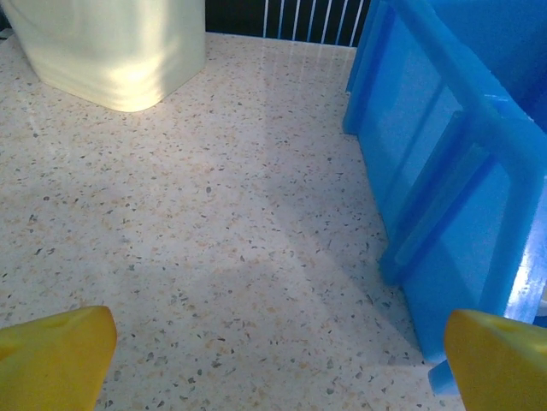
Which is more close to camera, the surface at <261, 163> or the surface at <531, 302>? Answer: the surface at <531, 302>
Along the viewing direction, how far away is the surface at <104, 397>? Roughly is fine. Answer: approx. 5 inches
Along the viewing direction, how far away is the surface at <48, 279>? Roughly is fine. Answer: approx. 7 inches
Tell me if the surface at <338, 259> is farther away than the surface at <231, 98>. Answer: no
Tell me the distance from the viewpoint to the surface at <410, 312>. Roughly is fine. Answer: approx. 7 inches
